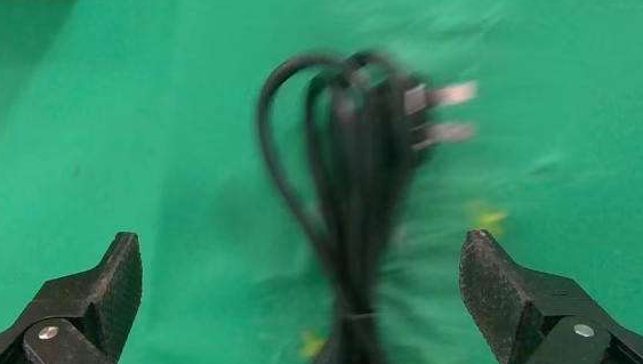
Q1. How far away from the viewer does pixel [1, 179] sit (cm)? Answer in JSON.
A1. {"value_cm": 26.6}

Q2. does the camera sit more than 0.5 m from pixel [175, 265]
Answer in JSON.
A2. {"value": false}

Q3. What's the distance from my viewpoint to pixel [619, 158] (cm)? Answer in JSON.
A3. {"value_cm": 22.1}

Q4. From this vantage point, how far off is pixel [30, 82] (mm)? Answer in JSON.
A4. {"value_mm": 265}

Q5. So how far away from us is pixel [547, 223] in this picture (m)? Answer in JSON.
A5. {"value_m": 0.224}

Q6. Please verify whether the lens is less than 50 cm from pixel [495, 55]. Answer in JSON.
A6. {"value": true}

